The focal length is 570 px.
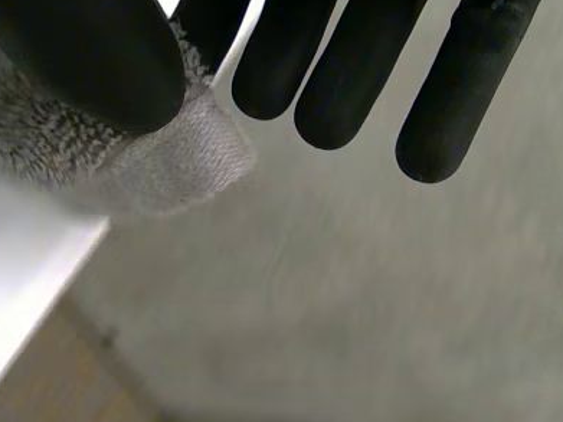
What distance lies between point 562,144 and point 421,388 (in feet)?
1.69

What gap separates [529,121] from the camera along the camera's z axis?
0.67 metres

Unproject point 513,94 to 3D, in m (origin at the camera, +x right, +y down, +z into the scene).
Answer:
(0.265, -0.134, 0.651)

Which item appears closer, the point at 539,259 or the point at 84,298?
the point at 539,259

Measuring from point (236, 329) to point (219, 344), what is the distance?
0.211 feet

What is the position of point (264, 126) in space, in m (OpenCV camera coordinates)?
(-0.023, -0.114, 0.751)

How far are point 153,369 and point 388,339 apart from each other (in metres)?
0.50

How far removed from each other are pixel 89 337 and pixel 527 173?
33.79 inches

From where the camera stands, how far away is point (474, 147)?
2.307ft

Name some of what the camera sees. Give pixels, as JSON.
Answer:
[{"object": "towel", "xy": [161, 162]}]

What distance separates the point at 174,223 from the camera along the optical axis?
35.50 inches

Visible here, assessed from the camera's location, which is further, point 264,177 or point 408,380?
point 408,380

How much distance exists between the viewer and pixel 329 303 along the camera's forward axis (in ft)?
3.06

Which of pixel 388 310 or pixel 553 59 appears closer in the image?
pixel 553 59

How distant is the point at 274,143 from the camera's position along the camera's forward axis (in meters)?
0.76

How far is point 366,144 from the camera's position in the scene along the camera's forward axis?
0.73 metres

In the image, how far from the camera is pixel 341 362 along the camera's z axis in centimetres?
101.6

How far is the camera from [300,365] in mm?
1048
